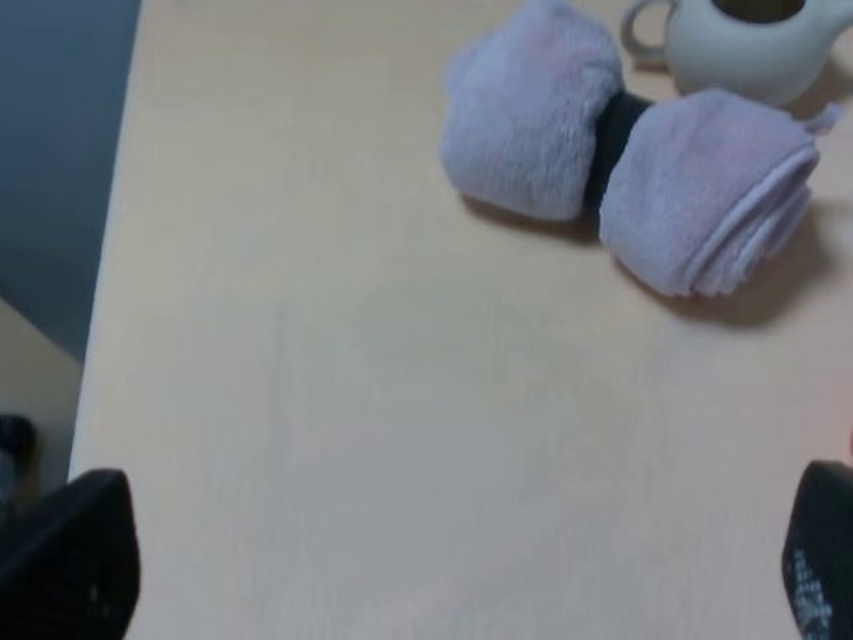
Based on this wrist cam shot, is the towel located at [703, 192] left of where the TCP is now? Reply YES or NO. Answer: NO
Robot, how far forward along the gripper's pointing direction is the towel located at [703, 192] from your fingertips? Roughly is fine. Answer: The towel located at [703, 192]: 25cm.
